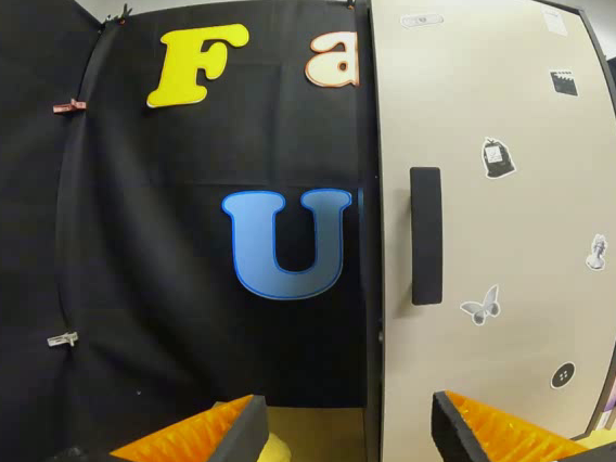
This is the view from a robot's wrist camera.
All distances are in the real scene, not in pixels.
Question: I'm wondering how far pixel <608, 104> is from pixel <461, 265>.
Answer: 0.332 meters

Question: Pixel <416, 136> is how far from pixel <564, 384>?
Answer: 0.385 meters

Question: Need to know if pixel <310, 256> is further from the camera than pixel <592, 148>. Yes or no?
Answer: Yes

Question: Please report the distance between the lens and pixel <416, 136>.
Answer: 0.300 meters

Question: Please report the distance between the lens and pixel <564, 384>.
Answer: 0.303 meters

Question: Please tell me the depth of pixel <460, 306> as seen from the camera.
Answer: 0.301 meters

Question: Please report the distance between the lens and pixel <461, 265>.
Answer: 0.300 meters

